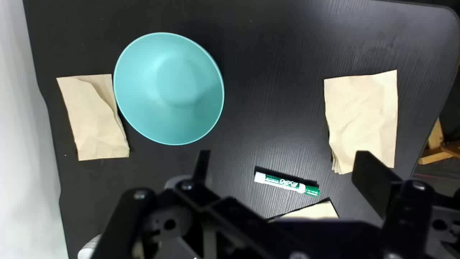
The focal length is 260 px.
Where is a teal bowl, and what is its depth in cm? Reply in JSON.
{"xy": [168, 83], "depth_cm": 46.7}
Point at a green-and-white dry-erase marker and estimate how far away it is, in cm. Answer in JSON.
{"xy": [262, 178], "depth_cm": 48.7}
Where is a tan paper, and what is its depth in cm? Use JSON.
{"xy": [99, 137], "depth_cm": 52.3}
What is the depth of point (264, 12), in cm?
39.9
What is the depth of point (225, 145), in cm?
48.8
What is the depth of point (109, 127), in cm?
51.2
